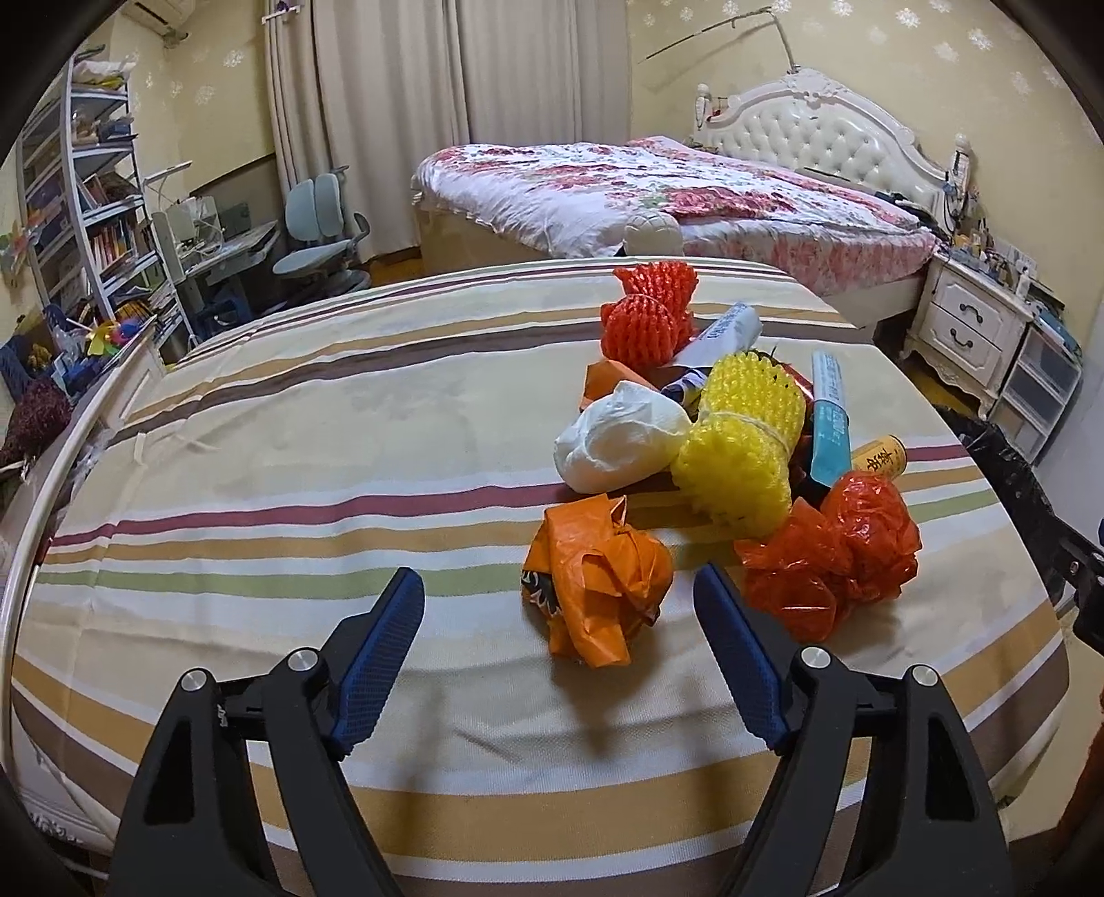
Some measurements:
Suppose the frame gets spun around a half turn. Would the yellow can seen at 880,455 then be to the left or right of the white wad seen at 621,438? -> Left.
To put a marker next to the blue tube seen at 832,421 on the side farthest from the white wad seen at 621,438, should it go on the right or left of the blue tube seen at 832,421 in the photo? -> Right.
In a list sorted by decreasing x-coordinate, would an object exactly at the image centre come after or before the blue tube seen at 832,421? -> After.
